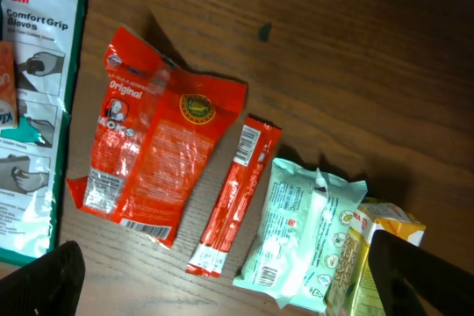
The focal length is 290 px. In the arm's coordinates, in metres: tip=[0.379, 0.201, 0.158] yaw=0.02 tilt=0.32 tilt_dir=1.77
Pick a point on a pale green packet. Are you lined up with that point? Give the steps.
Pale green packet: at (300, 232)
Where the gripper would land: (230, 177)
Offset right in the picture ~ 0.058 m
Offset up in the picture ~ -0.041 m
Picture right, in the arm's axes = (cos(yaw), sin(yaw)) = (cos(0.02), sin(0.02)) = (1.000, 0.020)
Picture up, in the arm's axes = (-sin(yaw), cos(yaw)) = (-0.020, 1.000)
Move = offset right * picture right + offset up * picture up = 0.058 * (1.000, 0.020) + (-0.041) * (-0.020, 1.000) = (0.059, -0.040) m
Target = tip + move = (0.379, 0.201) + (0.059, -0.040) = (0.438, 0.161) m
Length of the move = sqrt(0.059**2 + (-0.040)**2) = 0.071 m
Lined up (within 0.02 m)? 0.071 >= 0.02, so no
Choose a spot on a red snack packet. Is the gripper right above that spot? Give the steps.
Red snack packet: at (155, 149)
Where the gripper would land: (230, 177)
Offset right in the picture ~ -0.056 m
Offset up in the picture ~ 0.026 m
Picture right, in the arm's axes = (cos(yaw), sin(yaw)) = (cos(0.02), sin(0.02)) = (1.000, 0.020)
Picture up, in the arm's axes = (-sin(yaw), cos(yaw)) = (-0.020, 1.000)
Move = offset right * picture right + offset up * picture up = -0.056 * (1.000, 0.020) + 0.026 * (-0.020, 1.000) = (-0.057, 0.025) m
Target = tip + move = (0.379, 0.201) + (-0.057, 0.025) = (0.322, 0.226) m
Length of the move = sqrt((-0.057)**2 + 0.025**2) = 0.062 m
Lined up (within 0.02 m)? 0.062 >= 0.02, so no
